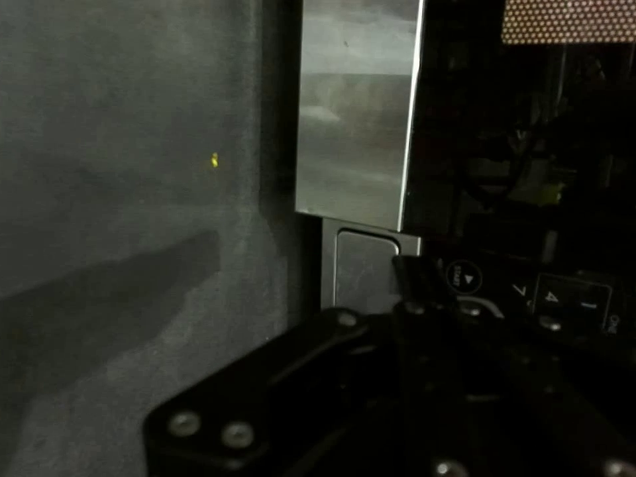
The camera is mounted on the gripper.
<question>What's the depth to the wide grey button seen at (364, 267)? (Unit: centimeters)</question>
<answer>23.3 cm</answer>
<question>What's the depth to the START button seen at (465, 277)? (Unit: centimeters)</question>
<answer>21.4 cm</answer>
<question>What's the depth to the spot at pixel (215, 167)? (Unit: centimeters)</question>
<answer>20.6 cm</answer>
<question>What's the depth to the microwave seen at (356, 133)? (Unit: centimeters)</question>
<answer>19.7 cm</answer>
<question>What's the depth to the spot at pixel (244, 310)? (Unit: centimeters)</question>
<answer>23.7 cm</answer>
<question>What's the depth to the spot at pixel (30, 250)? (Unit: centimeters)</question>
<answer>15.3 cm</answer>
